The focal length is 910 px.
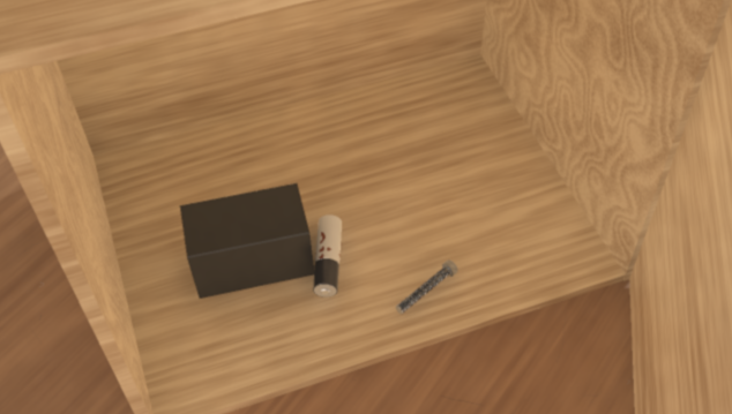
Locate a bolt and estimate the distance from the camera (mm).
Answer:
(427, 286), 520 mm

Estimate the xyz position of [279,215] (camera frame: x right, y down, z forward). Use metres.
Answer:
(-0.048, 0.005, 0.510)

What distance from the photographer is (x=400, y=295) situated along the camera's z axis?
524 mm

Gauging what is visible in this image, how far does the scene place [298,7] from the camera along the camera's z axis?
0.563 m

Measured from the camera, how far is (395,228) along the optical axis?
55.5 centimetres

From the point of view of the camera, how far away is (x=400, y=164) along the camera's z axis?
588mm

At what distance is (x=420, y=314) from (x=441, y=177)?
0.104m

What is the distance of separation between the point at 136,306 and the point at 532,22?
291mm

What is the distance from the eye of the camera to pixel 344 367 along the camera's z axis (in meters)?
0.496

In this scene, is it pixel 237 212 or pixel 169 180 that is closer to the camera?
pixel 237 212

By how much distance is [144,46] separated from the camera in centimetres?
54.6

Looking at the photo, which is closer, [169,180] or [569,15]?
[569,15]

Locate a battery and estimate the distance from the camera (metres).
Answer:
(327, 256), 0.525 metres

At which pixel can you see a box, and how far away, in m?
(247, 240), 0.499 m

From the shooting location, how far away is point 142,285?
0.533m

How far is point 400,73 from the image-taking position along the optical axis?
638 millimetres

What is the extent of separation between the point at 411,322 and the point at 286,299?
73 mm

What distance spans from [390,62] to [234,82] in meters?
0.110

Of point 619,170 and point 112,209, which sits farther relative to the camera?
point 112,209

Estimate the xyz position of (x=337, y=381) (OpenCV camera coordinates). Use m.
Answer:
(-0.016, 0.096, 0.498)
